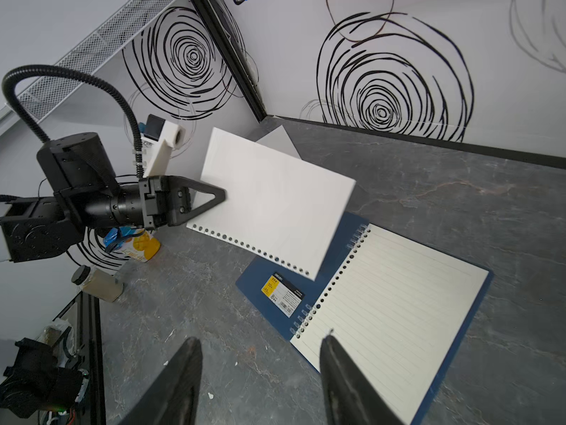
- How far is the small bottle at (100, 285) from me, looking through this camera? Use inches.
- 20.8 in
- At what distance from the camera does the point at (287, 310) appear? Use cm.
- 36.5 cm
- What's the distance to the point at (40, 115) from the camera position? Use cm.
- 43.3 cm
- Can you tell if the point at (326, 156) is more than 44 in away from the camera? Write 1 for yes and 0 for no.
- 0
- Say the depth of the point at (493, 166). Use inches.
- 14.4 in
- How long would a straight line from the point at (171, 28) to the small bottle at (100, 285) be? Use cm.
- 63.2 cm
